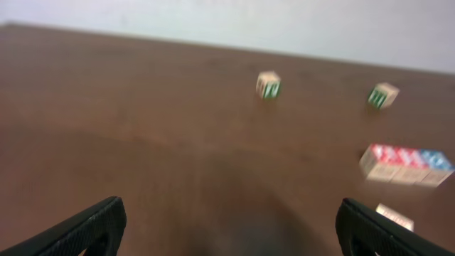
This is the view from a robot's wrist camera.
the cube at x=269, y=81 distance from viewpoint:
38.9 cm.
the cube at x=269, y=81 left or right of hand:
Right.
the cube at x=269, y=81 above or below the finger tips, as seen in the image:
Above.
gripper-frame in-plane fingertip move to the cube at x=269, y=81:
Right 6.7 cm and down 2.8 cm.
